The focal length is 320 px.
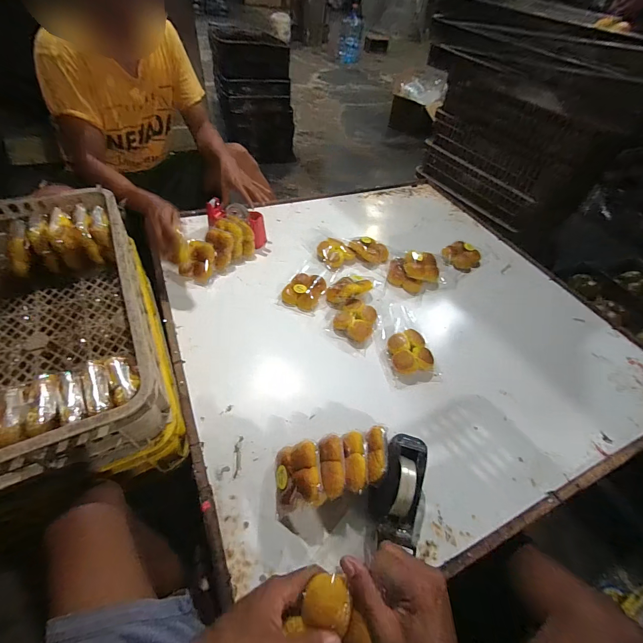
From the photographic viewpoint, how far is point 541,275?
1045 mm

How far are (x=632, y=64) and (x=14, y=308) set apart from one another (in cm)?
180.9

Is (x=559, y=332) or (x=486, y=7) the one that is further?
(x=486, y=7)

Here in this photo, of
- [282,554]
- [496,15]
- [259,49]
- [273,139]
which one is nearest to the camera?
[282,554]

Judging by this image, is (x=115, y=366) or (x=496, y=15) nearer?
(x=115, y=366)

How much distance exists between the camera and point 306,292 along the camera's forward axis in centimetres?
92.0

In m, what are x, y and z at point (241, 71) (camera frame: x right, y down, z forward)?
(-0.551, -1.723, 2.218)

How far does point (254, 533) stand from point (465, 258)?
0.988 m

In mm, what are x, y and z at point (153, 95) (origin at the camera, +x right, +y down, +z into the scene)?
(-514, -692, 986)

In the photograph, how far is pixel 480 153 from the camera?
4.257ft

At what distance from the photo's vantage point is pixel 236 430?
68.4 centimetres

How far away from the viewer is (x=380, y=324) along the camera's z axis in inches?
34.30

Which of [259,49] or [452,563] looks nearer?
[452,563]

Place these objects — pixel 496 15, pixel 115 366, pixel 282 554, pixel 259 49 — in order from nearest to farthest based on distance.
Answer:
pixel 115 366
pixel 282 554
pixel 496 15
pixel 259 49

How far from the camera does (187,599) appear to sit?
0.474 metres

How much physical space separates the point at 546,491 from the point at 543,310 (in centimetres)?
55.6

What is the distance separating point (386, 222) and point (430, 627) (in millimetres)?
1199

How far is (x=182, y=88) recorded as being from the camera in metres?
1.029

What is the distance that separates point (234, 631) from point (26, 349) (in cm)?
64.9

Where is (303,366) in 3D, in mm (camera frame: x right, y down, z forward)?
(-46, 116, 828)

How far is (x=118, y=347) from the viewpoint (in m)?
0.655

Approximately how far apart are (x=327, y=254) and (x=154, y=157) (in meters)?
0.682

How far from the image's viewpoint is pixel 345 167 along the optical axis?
2.196 meters
